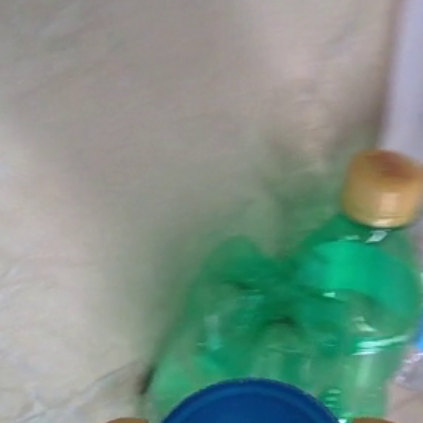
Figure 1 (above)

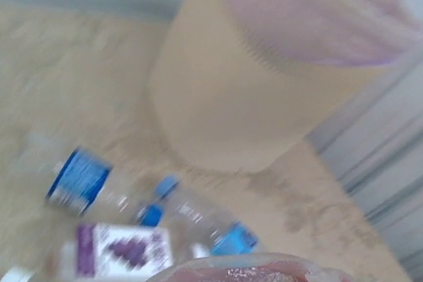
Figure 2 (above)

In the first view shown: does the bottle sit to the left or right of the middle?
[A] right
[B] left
[A] right

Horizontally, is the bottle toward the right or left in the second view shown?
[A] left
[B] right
[A] left

